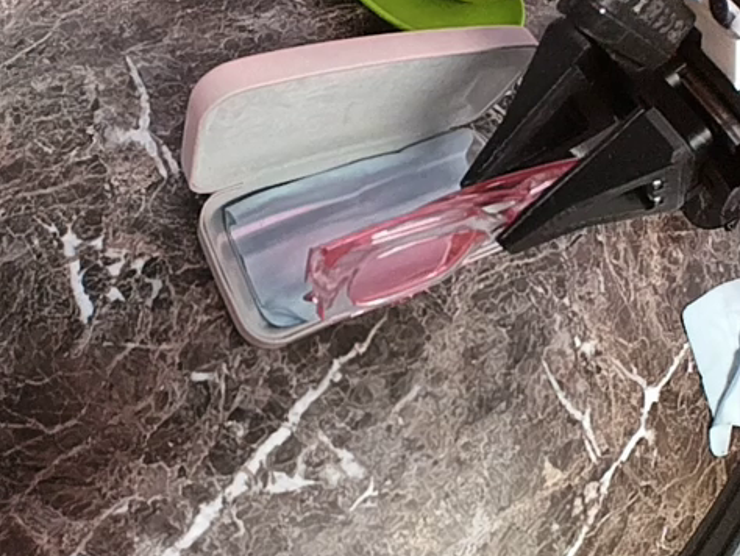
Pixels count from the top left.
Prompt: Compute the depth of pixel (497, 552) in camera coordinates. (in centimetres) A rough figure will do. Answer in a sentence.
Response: I'd say 24 centimeters.

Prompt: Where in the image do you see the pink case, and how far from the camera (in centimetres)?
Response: (334, 96), 19 centimeters

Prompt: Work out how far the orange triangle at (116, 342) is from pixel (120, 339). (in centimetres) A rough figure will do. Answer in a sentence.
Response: I can't find the orange triangle in this picture.

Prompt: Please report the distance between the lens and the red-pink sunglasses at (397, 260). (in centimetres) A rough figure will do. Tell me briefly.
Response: Close to 19 centimeters.

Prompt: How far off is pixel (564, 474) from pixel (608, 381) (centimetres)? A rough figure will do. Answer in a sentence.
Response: That's roughly 7 centimeters.

